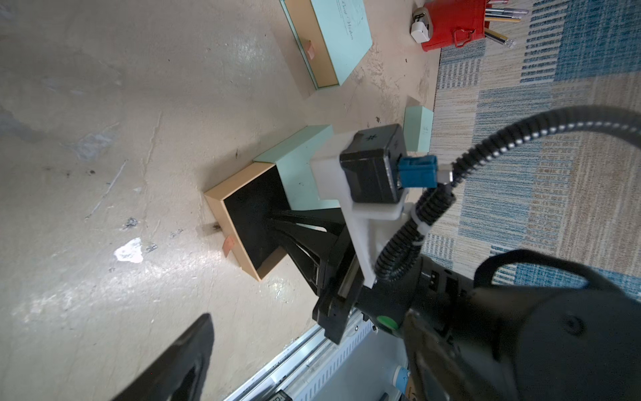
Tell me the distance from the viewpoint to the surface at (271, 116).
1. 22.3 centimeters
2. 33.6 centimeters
1
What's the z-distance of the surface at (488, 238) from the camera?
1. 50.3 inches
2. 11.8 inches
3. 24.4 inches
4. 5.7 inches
3
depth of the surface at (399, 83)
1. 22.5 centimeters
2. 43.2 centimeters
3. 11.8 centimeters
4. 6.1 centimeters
2
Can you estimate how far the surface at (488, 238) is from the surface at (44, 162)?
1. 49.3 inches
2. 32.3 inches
2
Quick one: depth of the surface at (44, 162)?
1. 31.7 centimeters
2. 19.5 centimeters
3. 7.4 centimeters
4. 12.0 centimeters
4
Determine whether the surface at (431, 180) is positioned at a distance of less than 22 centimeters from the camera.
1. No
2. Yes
2
